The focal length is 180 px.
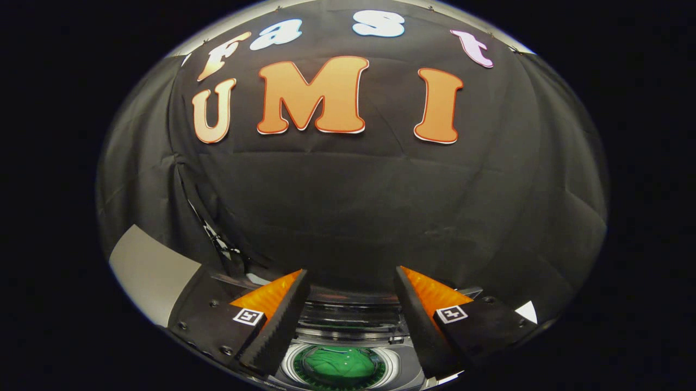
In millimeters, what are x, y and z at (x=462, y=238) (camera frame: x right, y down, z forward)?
(535, 199, 727)

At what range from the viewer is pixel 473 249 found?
73.0cm

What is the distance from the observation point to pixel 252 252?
0.953 m

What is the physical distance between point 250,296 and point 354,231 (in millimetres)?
684

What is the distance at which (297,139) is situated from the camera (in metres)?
0.590

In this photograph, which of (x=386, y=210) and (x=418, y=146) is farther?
(x=386, y=210)

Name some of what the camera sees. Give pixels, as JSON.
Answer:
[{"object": "washing machine", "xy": [348, 325]}]

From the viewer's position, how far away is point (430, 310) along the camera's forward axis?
77mm

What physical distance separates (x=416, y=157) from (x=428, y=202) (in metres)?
0.213

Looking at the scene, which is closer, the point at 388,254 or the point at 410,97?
the point at 410,97

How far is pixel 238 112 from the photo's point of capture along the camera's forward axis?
528 mm

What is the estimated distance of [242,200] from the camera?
751 mm

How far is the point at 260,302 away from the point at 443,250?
886 millimetres

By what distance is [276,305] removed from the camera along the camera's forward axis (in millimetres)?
85

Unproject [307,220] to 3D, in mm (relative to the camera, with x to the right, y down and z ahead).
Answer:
(-194, 90, 761)

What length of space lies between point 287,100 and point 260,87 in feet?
0.510

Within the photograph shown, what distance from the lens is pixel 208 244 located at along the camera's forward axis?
792mm

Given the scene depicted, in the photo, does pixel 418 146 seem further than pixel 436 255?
No
